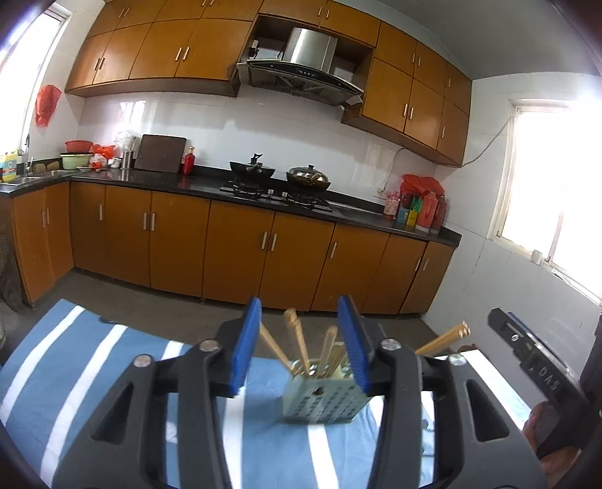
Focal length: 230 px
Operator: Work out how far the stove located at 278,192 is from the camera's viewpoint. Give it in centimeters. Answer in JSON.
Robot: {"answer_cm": 153}
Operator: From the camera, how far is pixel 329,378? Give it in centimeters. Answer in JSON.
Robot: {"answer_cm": 24}
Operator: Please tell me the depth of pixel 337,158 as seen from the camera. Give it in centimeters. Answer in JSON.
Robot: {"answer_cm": 182}
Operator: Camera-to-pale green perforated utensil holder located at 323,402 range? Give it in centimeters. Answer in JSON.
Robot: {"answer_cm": 27}
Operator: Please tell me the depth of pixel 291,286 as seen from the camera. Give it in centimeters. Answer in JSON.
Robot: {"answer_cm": 150}
